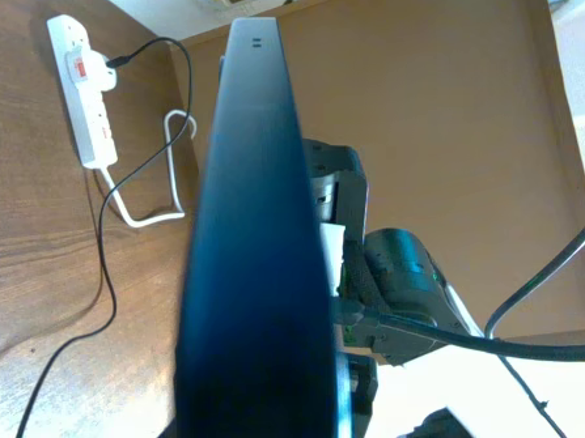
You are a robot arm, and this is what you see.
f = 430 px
the point at (339,162) depth value (inches):
9.9
distance from camera to the point at (356,90) (inches):
37.3
camera range to the point at (355,368) (inches):
8.5
the point at (215,17) camera distance (inches):
35.9
real distance the point at (339,162) to the point at (474,413) (inches):
9.4
distance between the point at (356,90) and the point at (66,170) (inches):
25.5
farther from viewpoint the point at (474,413) vs the point at (559,71):
point at (559,71)
